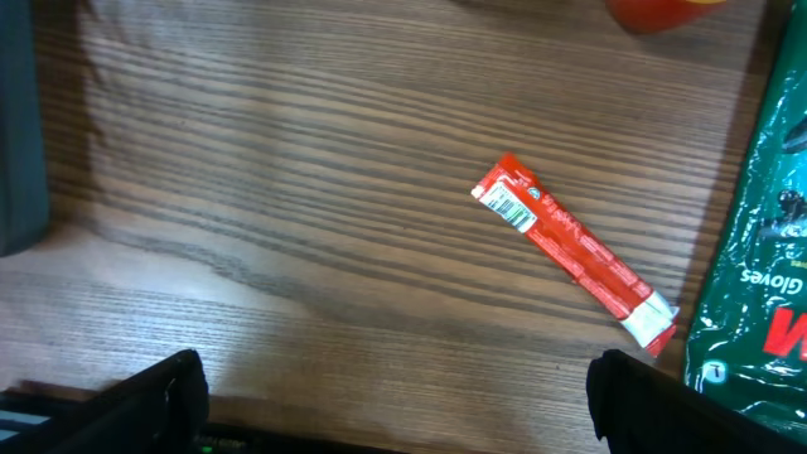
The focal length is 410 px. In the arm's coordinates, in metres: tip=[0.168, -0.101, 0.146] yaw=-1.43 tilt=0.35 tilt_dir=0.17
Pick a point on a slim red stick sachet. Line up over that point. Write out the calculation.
Slim red stick sachet: at (508, 191)
Where the gripper would land: (405, 256)
Gap right in the image ≈ 0.061 m
Gap up in the image ≈ 0.042 m
Image right, in the arm's axes = (cos(yaw), sin(yaw)) = (cos(-1.43), sin(-1.43)) = (0.140, -0.990)
Image up, in the arm's axes = (-sin(yaw), cos(yaw)) = (0.990, 0.140)
Move = gap right * image right + gap up * image up = 0.061 * (0.140, -0.990) + 0.042 * (0.990, 0.140) = (0.050, -0.055) m
Goal = tip + move = (0.168, -0.101) + (0.050, -0.055) = (0.218, -0.156) m
Length of the move = sqrt(0.050^2 + (-0.055)^2) = 0.074 m
Already lined up (within 0.02 m)? 0.074 >= 0.02, so no
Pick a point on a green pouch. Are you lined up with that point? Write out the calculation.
Green pouch: at (747, 344)
Where the gripper would land: (405, 256)
Gap right in the image ≈ 0.208 m
Gap up in the image ≈ -0.049 m
Image right, in the arm's axes = (cos(yaw), sin(yaw)) = (cos(-1.43), sin(-1.43)) = (0.140, -0.990)
Image up, in the arm's axes = (-sin(yaw), cos(yaw)) = (0.990, 0.140)
Move = gap right * image right + gap up * image up = 0.208 * (0.140, -0.990) + (-0.049) * (0.990, 0.140) = (-0.019, -0.213) m
Goal = tip + move = (0.168, -0.101) + (-0.019, -0.213) = (0.149, -0.314) m
Length of the move = sqrt((-0.019)^2 + (-0.213)^2) = 0.214 m
Lined up (within 0.02 m)? 0.214 >= 0.02, so no
